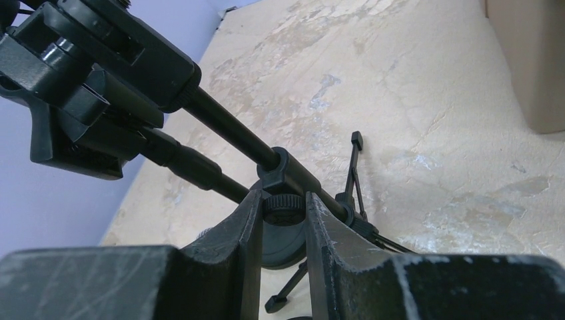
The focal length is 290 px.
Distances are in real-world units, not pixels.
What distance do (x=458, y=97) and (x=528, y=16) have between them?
0.430ft

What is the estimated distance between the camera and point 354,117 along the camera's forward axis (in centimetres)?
33.4

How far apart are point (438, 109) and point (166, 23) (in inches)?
23.54

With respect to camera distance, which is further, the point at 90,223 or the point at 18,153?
the point at 90,223

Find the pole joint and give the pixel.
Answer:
[293, 172]

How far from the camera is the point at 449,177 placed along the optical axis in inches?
9.83

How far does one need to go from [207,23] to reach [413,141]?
628 mm

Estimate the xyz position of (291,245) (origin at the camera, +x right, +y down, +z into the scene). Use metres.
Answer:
(0.004, 0.079, 0.284)

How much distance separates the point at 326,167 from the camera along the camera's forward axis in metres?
0.32

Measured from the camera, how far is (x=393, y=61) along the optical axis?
0.34 m

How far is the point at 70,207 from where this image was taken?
0.52m

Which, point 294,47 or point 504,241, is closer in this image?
point 504,241

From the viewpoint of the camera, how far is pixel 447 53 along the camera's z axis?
30.8 centimetres

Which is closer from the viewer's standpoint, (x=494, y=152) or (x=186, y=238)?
(x=494, y=152)

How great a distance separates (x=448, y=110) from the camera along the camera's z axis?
0.915 feet

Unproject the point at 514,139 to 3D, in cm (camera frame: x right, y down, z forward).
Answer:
(18.7, -2.1, 23.7)

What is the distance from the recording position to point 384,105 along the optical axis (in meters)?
0.32

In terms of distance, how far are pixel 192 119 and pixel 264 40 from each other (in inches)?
7.73
